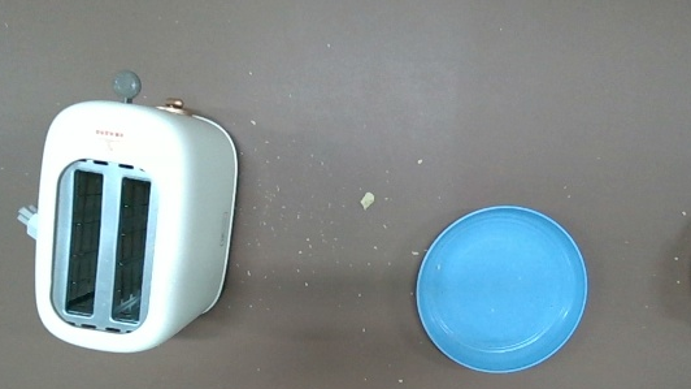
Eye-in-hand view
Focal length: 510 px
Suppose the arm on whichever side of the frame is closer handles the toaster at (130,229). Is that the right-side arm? no
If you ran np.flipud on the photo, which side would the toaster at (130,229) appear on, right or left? left
